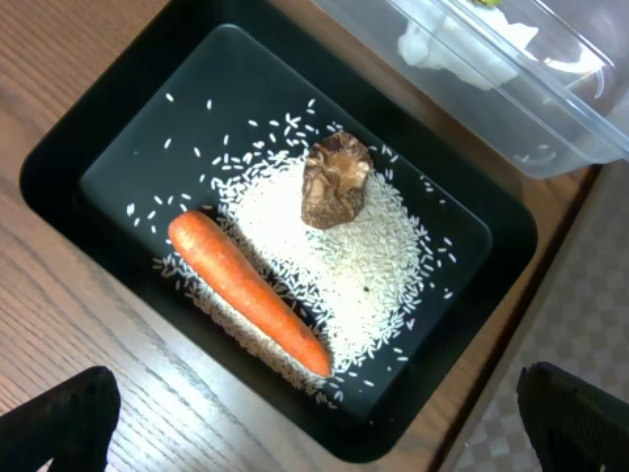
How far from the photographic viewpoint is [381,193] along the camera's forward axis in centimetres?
29.0

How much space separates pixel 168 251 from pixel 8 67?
0.168 m

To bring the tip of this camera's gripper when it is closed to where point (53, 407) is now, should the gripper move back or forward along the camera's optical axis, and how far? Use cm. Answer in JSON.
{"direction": "back", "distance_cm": 2.1}

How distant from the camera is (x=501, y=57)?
0.700 ft

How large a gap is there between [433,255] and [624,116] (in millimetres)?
145

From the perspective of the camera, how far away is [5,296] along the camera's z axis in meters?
0.277

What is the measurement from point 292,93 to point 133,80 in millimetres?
104

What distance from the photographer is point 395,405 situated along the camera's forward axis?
0.266 m

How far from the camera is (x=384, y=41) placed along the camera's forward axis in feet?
0.945

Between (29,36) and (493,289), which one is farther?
(29,36)

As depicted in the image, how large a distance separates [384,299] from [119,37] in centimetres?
25.7

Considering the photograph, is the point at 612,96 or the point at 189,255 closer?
the point at 189,255

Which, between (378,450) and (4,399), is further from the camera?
(4,399)

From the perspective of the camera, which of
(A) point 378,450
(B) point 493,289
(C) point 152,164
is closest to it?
(A) point 378,450

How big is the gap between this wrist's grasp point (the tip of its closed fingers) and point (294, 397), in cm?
19.3

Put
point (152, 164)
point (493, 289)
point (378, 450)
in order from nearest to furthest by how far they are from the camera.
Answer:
point (378, 450)
point (493, 289)
point (152, 164)

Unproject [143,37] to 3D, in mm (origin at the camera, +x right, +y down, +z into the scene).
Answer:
(-103, -120, 258)

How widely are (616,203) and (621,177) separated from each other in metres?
0.020

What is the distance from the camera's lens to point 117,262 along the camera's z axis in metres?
0.272

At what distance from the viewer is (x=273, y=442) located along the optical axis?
27.8cm

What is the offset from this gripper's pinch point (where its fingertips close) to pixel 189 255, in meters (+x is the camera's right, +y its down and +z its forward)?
(-0.075, -0.023, 0.160)

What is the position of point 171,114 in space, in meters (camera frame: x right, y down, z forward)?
(-0.098, -0.083, 0.291)

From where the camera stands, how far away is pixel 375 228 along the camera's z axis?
0.943 feet

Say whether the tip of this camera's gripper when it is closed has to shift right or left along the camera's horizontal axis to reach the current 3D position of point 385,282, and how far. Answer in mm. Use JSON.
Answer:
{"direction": "right", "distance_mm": 48}

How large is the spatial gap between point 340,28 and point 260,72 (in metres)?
0.067

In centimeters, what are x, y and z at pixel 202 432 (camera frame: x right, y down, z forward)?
(-7.3, 12.7, 27.6)

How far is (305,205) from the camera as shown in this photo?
27.1 centimetres
